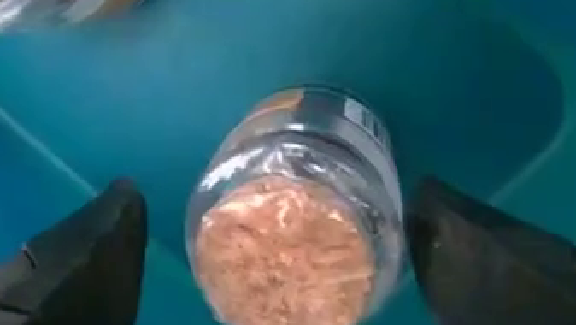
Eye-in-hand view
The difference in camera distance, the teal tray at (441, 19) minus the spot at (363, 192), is four centimetres.
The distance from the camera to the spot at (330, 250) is nine centimetres.
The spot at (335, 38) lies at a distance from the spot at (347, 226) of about seven centimetres.
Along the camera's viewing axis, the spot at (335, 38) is fourteen centimetres out.
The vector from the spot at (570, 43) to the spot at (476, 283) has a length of seven centimetres.
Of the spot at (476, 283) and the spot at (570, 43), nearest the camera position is the spot at (476, 283).
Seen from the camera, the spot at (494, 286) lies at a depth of eight centimetres.
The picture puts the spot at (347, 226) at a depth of eight centimetres.
